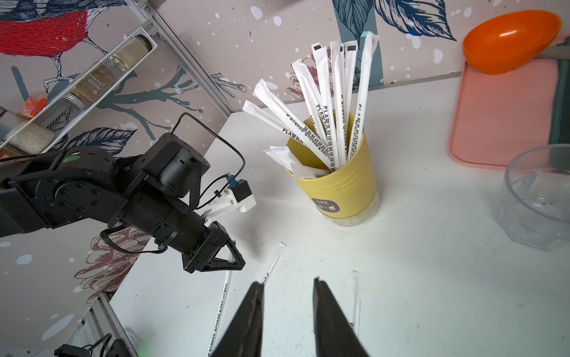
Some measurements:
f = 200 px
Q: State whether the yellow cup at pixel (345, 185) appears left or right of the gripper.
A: right
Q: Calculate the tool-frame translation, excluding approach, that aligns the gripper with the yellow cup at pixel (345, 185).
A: 7.3 cm right; 3.4 cm down
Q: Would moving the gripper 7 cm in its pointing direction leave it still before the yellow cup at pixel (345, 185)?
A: yes
